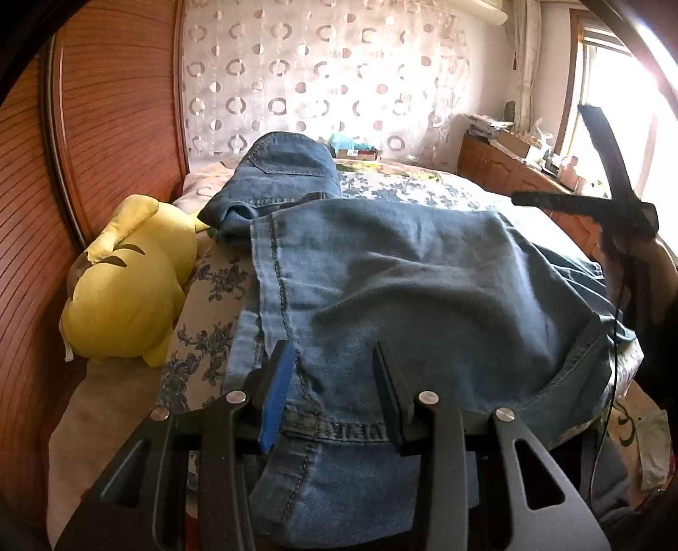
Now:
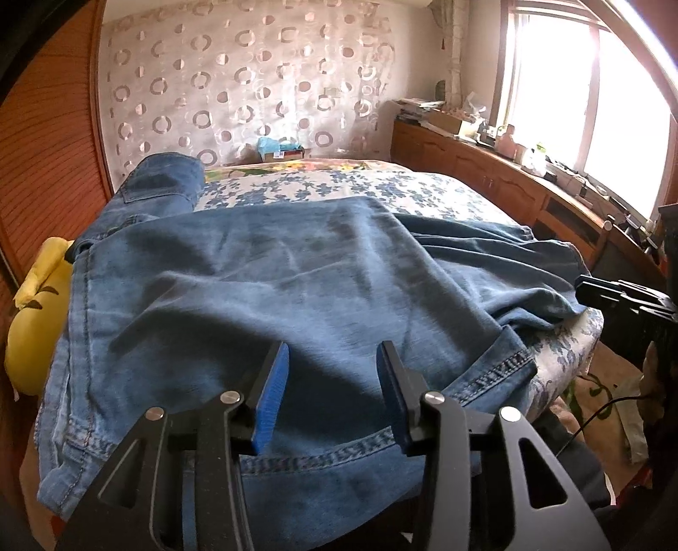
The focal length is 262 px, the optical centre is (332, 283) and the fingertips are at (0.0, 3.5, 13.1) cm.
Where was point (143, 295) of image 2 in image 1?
[349, 272]
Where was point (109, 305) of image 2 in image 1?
[308, 277]
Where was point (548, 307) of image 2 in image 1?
[614, 332]
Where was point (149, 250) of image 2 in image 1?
[348, 228]
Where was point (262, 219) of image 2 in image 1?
[439, 218]
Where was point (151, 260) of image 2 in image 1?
[351, 238]
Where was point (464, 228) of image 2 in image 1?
[560, 257]
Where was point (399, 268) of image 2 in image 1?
[532, 272]
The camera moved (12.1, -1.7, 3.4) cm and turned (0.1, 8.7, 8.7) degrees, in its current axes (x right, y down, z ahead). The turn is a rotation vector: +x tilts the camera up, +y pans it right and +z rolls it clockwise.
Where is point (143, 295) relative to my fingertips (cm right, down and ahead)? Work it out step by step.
In image 1: (349, 272)
Lens distortion: too large to triangulate
Depth ≈ 15.6 cm
Right of the camera ≈ -13.9 cm
Down from the camera ≈ 0.8 cm
From the fingertips = (right, down, depth) - fingertips = (-13.9, 0.8, 15.6) - (0.0, 3.5, 13.1) = (-13.9, -2.7, 2.5) cm
Is that point where the fingertips would close? no
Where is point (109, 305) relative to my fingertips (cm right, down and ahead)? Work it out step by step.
In image 1: (308, 277)
Lens distortion: too large to triangulate
Depth ≈ 14.0 cm
Right of the camera ≈ -16.4 cm
Down from the camera ≈ 1.6 cm
From the fingertips = (right, down, depth) - fingertips = (-16.4, 1.6, 14.0) - (0.0, 3.5, 13.1) = (-16.4, -1.9, 0.9) cm
Is that point where the fingertips would close? no
